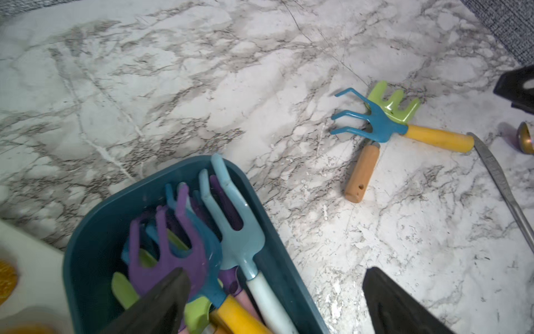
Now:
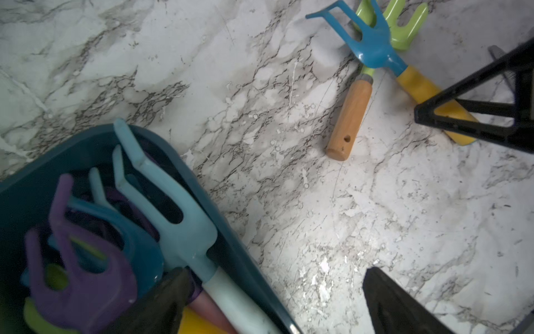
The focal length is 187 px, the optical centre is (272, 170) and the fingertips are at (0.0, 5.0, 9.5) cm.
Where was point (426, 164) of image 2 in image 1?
[420, 214]
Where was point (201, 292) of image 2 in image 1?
[243, 289]
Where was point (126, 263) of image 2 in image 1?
[201, 254]
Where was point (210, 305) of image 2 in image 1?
[249, 301]
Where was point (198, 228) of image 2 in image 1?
[252, 236]
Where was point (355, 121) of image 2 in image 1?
[367, 174]
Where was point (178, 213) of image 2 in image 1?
[239, 223]
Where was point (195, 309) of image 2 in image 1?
[239, 302]
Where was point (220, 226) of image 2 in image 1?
[270, 237]
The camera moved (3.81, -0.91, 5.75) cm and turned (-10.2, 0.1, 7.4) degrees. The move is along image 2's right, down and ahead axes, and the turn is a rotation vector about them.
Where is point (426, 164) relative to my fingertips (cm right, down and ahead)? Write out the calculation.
Same point in image 1: (420, 214)
Lens distortion: small
With the camera's turn undone = (420, 214) rotated by (10.2, -0.1, -7.4) degrees = (419, 161)
Disparity in x = 419 - 426 = -7 px, too small to triangulate
Estimated depth ≈ 20.0 cm
Right of the camera = (x - centre x) · depth / focal length = (426 - 272) · 20.0 / 187 = 16.5 cm
Down from the camera = (y - centre y) · depth / focal length = (164 - 170) · 20.0 / 187 = -0.6 cm
Offset = (right, down, depth) - fingertips = (16.5, -0.6, 20.0) - (0.0, 5.0, 9.5) = (16.5, -5.6, 10.5) cm
Between the fingers? no
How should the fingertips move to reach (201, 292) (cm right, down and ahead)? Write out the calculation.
Same point in image 1: (243, 289)
Lens distortion: small
With the camera's turn undone = (243, 289) rotated by (10.2, -0.1, -7.4) degrees = (257, 249)
Disparity in x = 257 - 201 = 56 px
Pixels from centre = 257 - 272 = -15 px
Depth = (focal length · move right - pixels from centre · move ahead) / disparity = (187 · 3.81 - (-15) · 5.75) / 56 = (712.47 - (-86.25)) / 56 = 798.72 / 56 = 14.3 cm
Right of the camera ≈ -5.4 cm
Down from the camera ≈ 8.8 cm
Offset = (right, down, depth) - fingertips = (-5.4, 8.8, 14.3) - (0.0, 5.0, 9.5) = (-5.4, 3.8, 4.8) cm
Between the fingers? no
